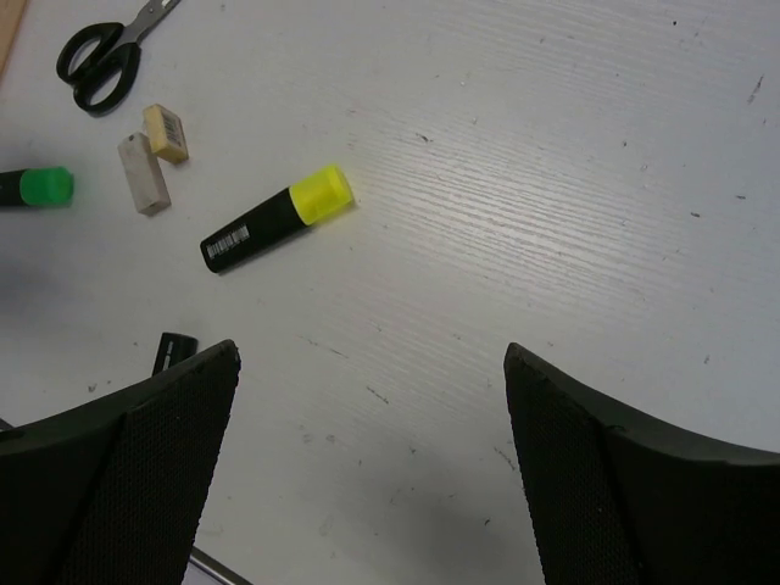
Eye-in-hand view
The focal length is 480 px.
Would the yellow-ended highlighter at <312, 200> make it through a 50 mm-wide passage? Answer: Yes.
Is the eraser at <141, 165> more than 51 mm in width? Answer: No.
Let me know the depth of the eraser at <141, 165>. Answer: 323 mm, roughly.
